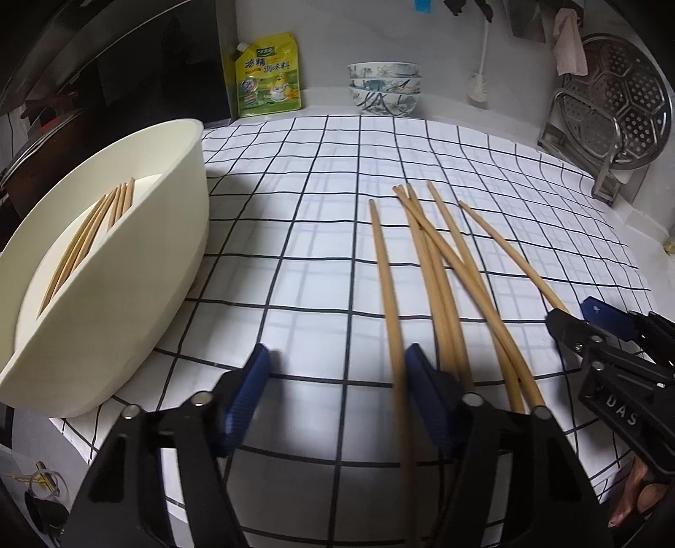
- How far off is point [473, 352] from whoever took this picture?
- I'd say 12.3 cm.
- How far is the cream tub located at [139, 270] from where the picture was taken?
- Depth: 8.6 cm.
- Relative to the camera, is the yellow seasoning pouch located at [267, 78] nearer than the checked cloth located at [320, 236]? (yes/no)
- no
